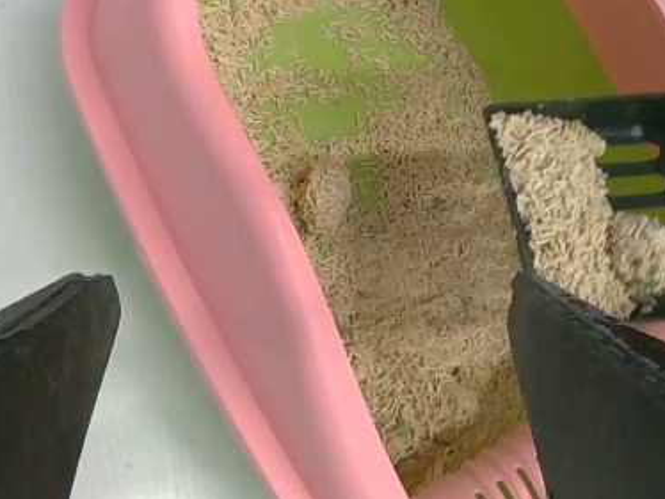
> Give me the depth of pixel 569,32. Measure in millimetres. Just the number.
388
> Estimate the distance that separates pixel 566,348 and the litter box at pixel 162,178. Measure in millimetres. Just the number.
183
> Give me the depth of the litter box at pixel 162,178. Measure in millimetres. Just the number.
262
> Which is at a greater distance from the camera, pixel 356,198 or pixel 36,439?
pixel 356,198
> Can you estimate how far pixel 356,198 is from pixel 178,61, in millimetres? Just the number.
184
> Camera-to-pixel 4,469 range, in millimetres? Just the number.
102
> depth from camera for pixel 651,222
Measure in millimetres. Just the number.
294
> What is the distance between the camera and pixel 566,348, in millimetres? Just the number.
116
